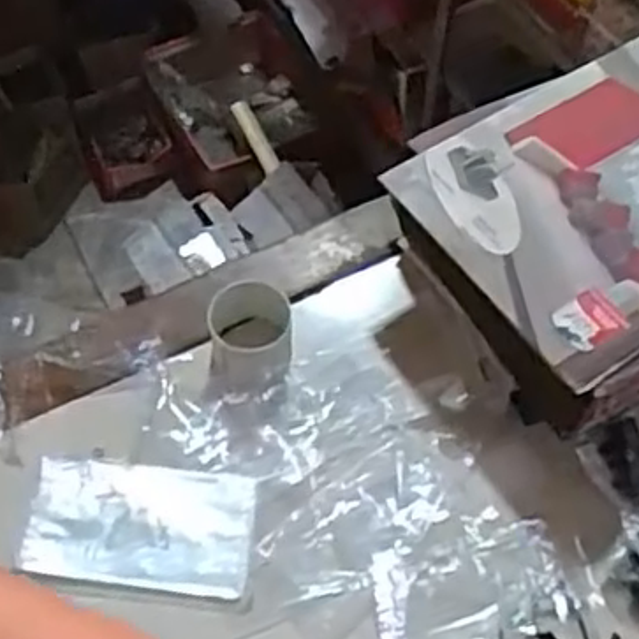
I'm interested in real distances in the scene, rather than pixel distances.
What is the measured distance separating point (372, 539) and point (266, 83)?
127.1 cm

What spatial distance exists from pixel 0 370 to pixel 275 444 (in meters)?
0.216

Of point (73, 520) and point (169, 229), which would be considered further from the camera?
point (169, 229)

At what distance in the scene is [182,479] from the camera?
71.6 cm

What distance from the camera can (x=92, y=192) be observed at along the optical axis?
1.805 meters

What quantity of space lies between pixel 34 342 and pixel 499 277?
0.355 meters

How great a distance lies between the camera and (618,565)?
0.677m

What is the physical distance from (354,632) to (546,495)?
0.539 ft

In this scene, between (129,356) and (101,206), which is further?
(101,206)

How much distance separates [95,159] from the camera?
1800 millimetres

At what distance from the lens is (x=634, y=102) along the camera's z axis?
0.762 m

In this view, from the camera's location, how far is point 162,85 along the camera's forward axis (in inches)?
70.05

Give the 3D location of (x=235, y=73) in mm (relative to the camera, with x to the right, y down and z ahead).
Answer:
(-158, -462, 1824)

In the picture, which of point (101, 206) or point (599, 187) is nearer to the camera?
point (599, 187)

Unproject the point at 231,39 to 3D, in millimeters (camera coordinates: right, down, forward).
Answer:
(-169, -536, 1860)

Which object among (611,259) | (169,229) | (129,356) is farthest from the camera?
(169,229)

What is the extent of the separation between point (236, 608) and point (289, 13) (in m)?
1.292

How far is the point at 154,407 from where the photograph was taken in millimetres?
745

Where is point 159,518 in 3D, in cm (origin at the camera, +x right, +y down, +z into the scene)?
(-10.9, 13.3, 70.5)

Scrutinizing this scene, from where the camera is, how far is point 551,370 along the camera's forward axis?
65.2cm

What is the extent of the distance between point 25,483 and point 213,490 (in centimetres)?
13.8

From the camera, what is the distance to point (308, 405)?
2.433ft

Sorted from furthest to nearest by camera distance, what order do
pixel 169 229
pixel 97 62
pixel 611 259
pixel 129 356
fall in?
1. pixel 97 62
2. pixel 169 229
3. pixel 129 356
4. pixel 611 259
